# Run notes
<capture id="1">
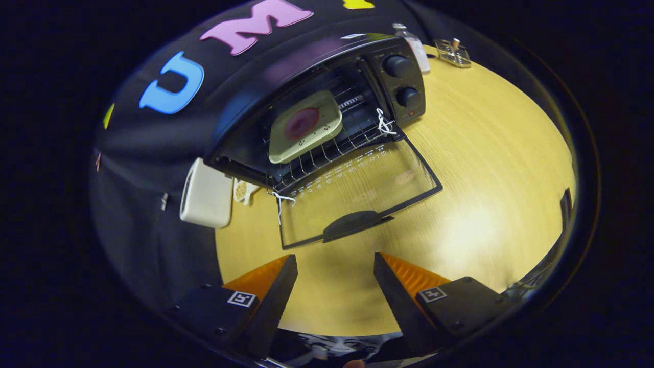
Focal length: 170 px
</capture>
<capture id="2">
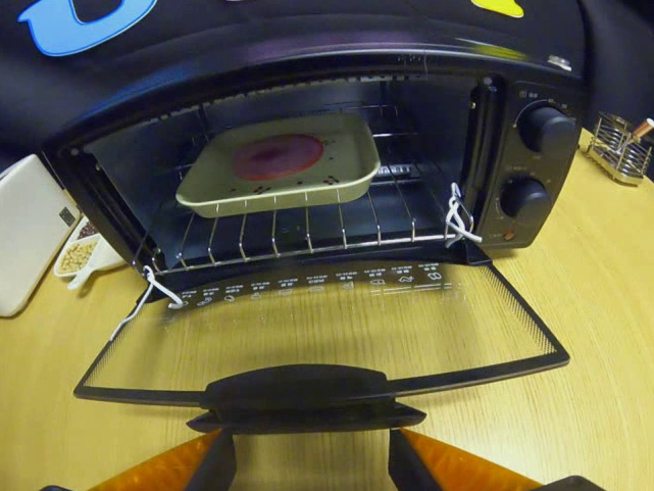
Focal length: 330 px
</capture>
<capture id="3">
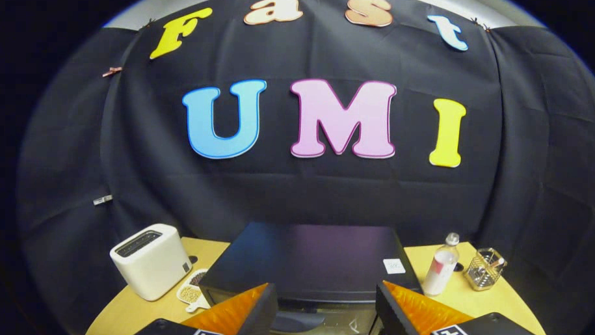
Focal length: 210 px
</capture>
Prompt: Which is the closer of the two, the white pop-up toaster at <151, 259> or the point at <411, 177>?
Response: the white pop-up toaster at <151, 259>

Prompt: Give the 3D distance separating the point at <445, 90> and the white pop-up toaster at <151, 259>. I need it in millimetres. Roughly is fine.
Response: 1046 mm

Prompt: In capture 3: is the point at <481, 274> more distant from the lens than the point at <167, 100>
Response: no

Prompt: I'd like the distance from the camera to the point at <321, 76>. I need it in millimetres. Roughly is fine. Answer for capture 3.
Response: 613 mm

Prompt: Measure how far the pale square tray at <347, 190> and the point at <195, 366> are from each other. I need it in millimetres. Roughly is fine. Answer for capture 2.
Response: 187 mm

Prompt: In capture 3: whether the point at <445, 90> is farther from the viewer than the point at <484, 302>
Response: yes

